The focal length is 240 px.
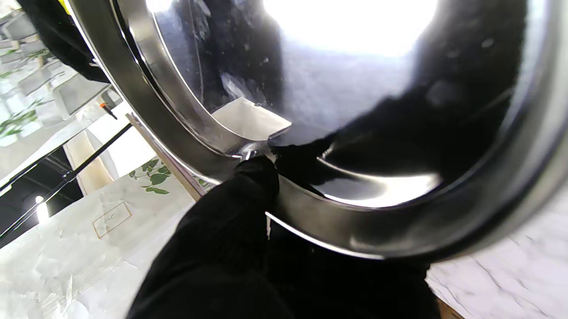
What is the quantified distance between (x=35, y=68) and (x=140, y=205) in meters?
1.654

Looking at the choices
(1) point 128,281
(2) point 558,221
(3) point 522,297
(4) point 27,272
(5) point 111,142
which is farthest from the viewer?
(5) point 111,142

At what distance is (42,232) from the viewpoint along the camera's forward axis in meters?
0.906

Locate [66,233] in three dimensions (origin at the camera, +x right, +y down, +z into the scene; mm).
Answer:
(-787, 238, 889)

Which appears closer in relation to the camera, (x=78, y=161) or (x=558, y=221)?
(x=558, y=221)

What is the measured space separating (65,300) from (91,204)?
35.7cm

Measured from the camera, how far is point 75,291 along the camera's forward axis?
75.2 centimetres

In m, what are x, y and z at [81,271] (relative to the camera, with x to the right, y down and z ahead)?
(-0.652, 0.336, 0.790)

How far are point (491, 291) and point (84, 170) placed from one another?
320.8 cm

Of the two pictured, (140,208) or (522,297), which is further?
(140,208)

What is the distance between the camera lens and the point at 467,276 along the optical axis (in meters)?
0.311

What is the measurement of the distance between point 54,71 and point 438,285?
233.9cm

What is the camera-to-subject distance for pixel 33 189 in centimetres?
383.6

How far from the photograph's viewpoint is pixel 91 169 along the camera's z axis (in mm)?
2544

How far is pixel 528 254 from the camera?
210mm

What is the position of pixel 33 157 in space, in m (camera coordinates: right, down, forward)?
(-1.268, -0.063, 1.235)

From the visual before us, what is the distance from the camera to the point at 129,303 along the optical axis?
71.0cm

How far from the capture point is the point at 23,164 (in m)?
1.223

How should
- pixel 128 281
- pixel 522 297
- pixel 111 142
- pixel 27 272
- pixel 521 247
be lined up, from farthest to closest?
pixel 111 142, pixel 27 272, pixel 128 281, pixel 522 297, pixel 521 247

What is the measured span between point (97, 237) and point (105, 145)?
0.398 meters

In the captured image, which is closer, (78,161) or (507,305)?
(507,305)

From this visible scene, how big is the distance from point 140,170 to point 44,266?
1.461 feet

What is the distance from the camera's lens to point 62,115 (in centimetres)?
136.5
